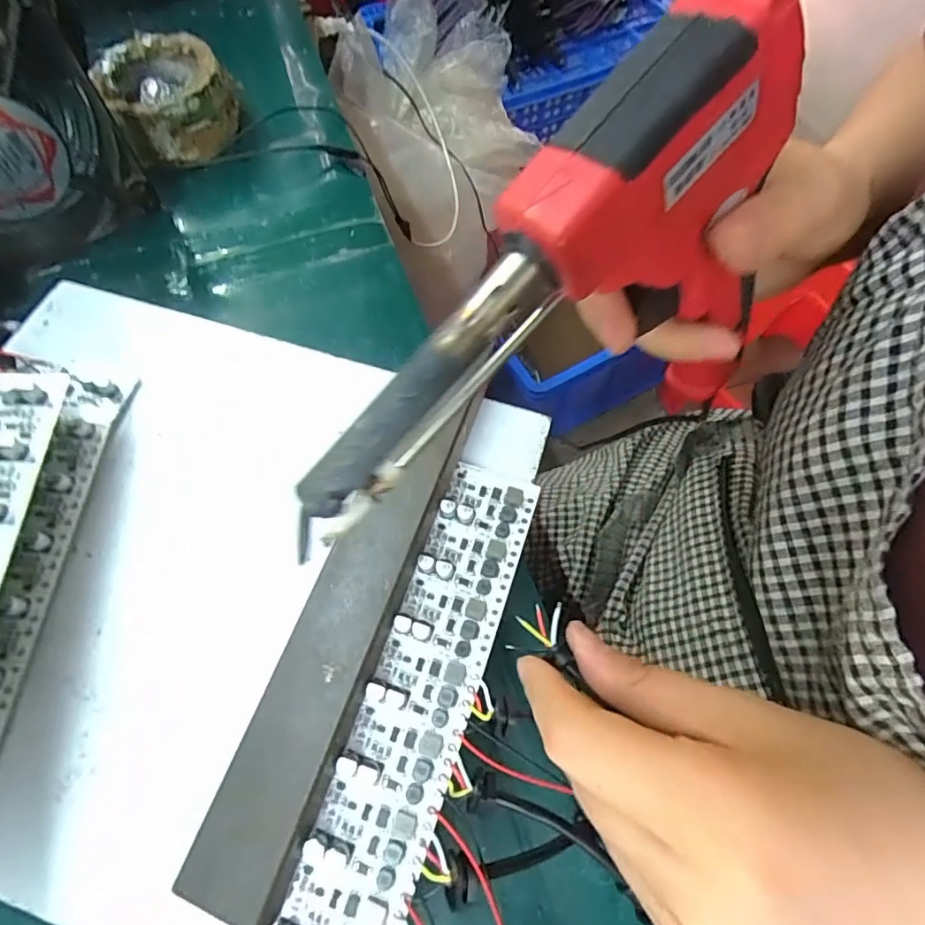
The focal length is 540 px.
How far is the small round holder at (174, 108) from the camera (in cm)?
35.5
